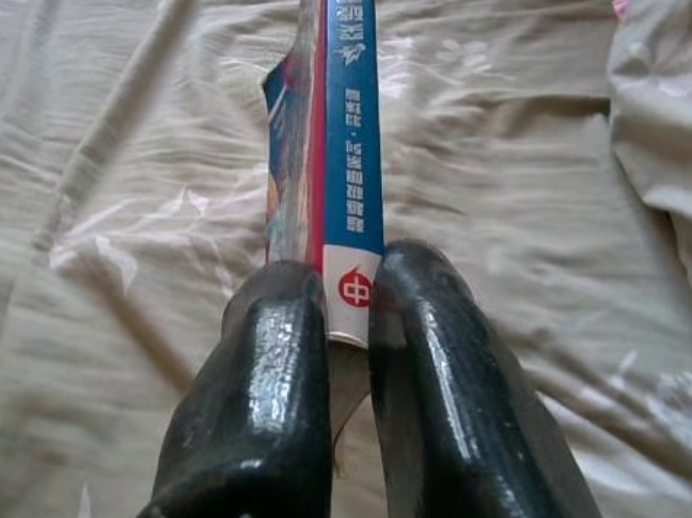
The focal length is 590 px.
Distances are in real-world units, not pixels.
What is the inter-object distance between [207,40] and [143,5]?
102 millimetres

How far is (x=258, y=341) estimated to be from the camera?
0.067 m

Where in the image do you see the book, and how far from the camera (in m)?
(347, 134), 0.118 m

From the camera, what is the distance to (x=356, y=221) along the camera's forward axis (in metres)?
0.107

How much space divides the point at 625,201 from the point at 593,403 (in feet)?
0.529

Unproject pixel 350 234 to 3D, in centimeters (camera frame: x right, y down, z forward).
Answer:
(0.0, -0.4, 10.5)

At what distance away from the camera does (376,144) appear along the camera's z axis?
11.8 cm

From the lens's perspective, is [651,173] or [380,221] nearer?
[380,221]

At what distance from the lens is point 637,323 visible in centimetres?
33.5

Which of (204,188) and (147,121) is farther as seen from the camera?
(147,121)

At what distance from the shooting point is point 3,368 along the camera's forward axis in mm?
308

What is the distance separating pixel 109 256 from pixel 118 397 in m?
0.098

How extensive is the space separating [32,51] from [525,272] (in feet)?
1.578

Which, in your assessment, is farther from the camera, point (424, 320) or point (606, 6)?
point (606, 6)

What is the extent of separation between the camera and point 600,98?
0.469 meters

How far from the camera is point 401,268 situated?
3.47 inches

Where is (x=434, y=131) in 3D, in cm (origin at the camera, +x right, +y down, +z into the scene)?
(6.7, -9.8, 45.1)

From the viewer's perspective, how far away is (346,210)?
0.108 m
